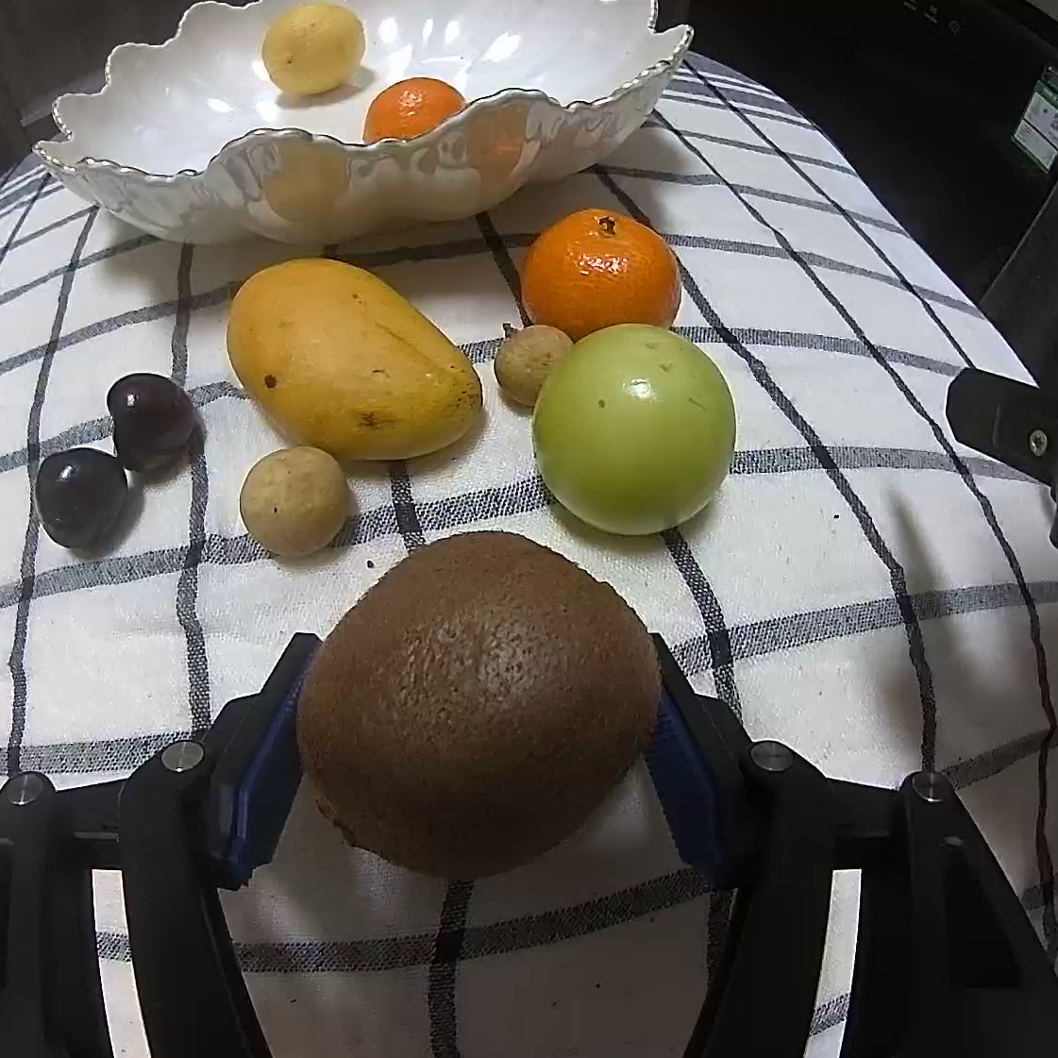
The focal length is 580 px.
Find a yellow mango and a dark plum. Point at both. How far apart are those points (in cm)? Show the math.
Yellow mango: pixel (338, 358), depth ~ 13.2 cm
Dark plum: pixel (81, 486), depth ~ 12.9 cm
Difference across the image ~ 7.9 cm
Depth difference = 13.2 - 12.9 = 0.3 cm
Straight-line distance = sqrt(difference across the image**2 + depth difference**2) = sqrt(7.9**2 + 0.3**2) = 7.9 cm
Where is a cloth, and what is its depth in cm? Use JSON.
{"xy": [872, 593], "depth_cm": 13.2}
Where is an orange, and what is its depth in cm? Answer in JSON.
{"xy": [600, 269], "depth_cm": 14.5}
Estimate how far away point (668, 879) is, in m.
0.101
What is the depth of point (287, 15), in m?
0.212
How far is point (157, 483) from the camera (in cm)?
15.1
